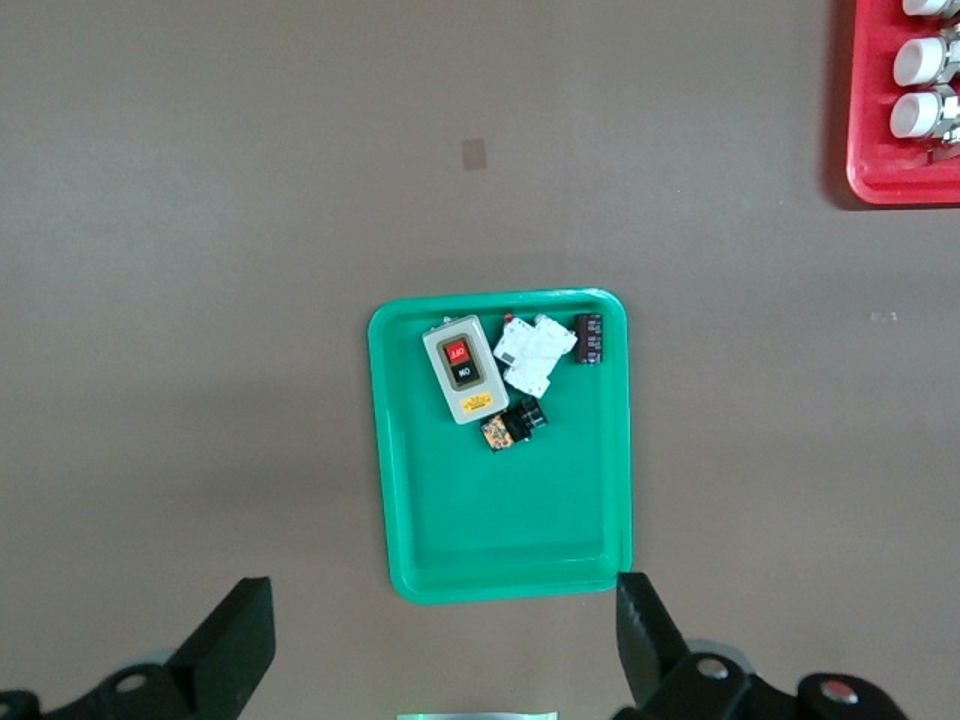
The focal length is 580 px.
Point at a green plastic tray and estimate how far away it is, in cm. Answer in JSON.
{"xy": [525, 521], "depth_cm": 64.8}
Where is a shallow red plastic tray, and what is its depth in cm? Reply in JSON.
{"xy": [891, 171], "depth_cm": 60.1}
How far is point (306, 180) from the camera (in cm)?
58.5
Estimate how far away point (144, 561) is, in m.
0.644
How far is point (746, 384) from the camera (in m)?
0.634
